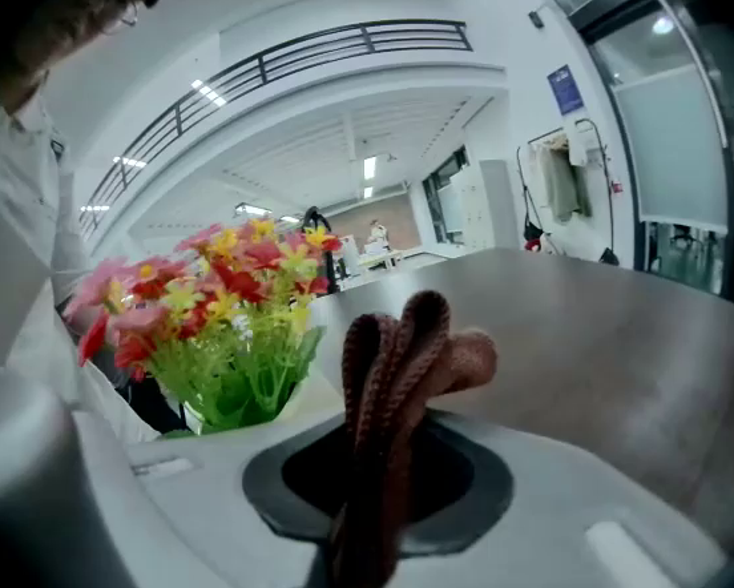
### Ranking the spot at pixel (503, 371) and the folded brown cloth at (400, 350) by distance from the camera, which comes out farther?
The spot at pixel (503, 371)

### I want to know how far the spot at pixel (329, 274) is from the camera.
0.989 m

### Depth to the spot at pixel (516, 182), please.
2.052 m

